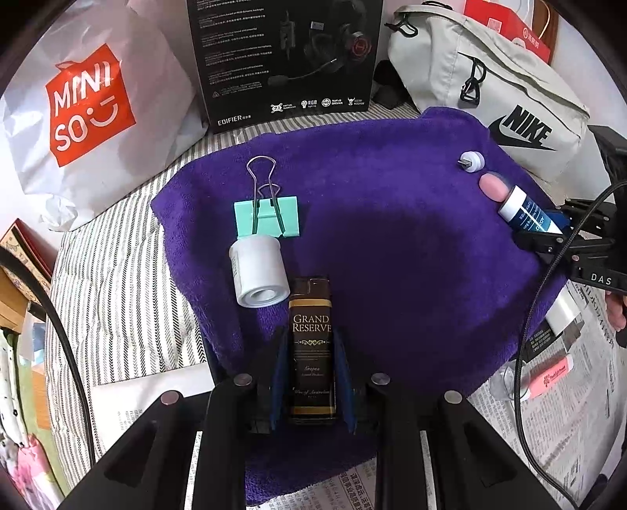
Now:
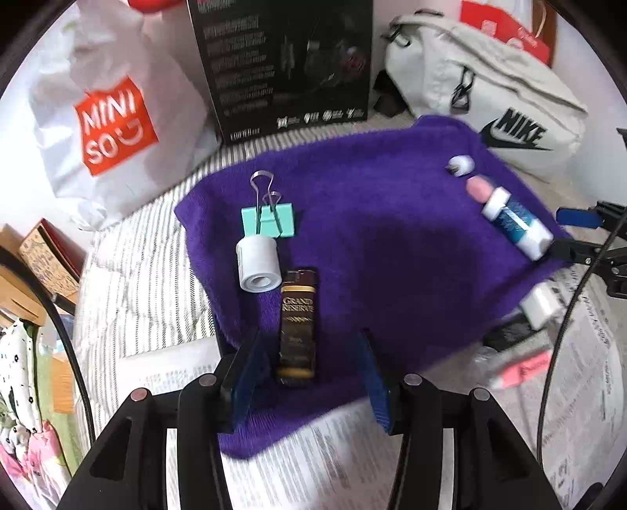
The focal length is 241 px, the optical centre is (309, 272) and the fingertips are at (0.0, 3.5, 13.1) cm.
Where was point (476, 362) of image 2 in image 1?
[505, 376]
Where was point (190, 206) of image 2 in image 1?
[170, 198]
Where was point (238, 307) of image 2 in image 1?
[236, 322]
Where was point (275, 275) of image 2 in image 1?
[282, 286]
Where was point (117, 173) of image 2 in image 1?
[87, 162]
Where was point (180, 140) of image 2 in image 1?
[162, 124]
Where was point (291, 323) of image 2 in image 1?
[305, 347]
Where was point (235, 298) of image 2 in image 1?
[233, 311]
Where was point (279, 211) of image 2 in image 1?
[281, 205]
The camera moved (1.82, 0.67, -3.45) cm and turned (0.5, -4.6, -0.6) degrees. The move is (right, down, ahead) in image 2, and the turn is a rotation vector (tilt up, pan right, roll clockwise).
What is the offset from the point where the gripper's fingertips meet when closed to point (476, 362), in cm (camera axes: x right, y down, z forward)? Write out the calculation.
In image 1: (505, 376)
Lens distortion: too large to triangulate
Depth ~ 13.7 cm
Right of the camera ~ 12.3 cm
Down from the camera ~ 6.6 cm
From the fingertips = (right, down, depth) - fingertips = (12.3, 6.6, 13.7) - (0.0, 3.5, 13.1) = (12.3, 3.1, 0.6) cm
Between the fingers? no
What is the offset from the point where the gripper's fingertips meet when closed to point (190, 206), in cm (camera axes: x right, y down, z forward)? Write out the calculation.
In image 1: (170, 198)
Lens distortion: too large to triangulate
Depth ~ 18.4 cm
Right of the camera ~ -10.2 cm
Down from the camera ~ -5.7 cm
From the fingertips = (right, down, depth) - fingertips = (-10.2, -5.7, 18.4) - (0.0, 3.5, 13.1) = (-10.2, -9.2, 5.3) cm
Between the fingers? no
